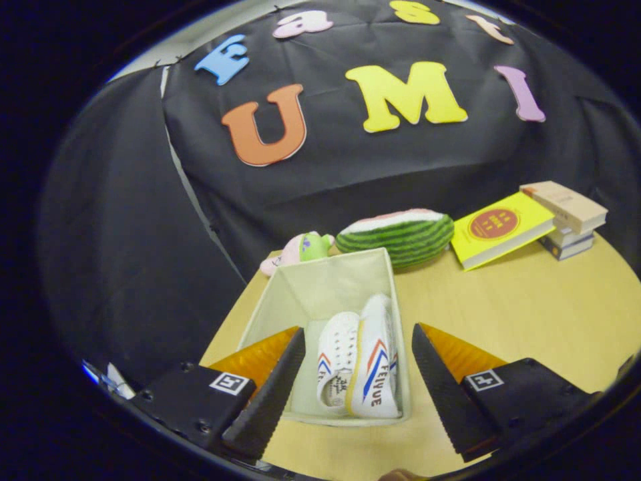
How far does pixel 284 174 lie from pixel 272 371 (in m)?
0.744

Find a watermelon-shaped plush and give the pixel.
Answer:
(398, 235)

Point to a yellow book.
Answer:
(501, 228)

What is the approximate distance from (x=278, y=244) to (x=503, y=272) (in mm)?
807

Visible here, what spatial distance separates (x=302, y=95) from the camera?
0.578 metres

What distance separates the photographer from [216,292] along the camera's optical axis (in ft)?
2.996

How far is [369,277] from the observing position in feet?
0.868

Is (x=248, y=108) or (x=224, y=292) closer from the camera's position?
(x=248, y=108)

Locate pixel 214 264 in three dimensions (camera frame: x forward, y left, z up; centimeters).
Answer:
(95.3, 52.1, -12.8)

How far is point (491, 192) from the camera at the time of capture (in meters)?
0.568

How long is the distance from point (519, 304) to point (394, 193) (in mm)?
559

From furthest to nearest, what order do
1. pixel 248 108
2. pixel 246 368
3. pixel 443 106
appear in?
pixel 248 108
pixel 443 106
pixel 246 368

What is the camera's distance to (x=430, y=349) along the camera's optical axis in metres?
0.099

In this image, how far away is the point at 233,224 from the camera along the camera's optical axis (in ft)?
2.901

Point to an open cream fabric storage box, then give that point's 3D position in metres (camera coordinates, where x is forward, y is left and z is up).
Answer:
[315, 284], at (0.286, 0.008, -0.067)

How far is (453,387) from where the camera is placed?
0.059 metres

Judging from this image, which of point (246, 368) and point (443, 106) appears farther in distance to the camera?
point (443, 106)

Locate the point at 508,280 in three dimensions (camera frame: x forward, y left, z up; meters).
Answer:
(0.252, -0.311, -0.078)

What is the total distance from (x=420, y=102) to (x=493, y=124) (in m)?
0.271

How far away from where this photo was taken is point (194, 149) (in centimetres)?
75.3
